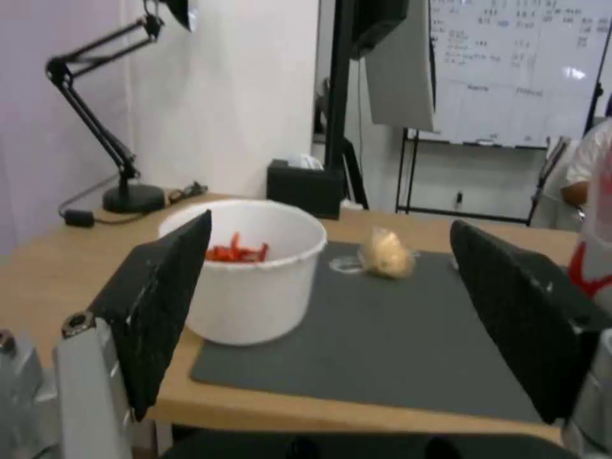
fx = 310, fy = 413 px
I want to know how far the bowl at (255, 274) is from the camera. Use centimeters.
34.8 cm
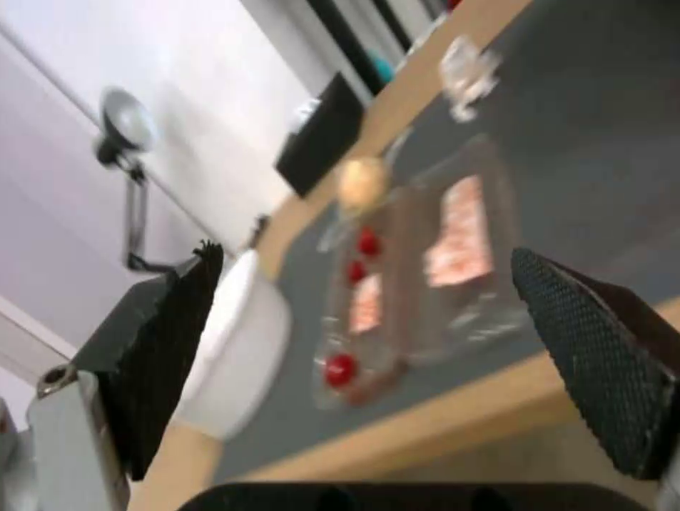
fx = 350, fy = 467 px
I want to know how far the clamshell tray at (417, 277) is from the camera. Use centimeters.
35.5 cm
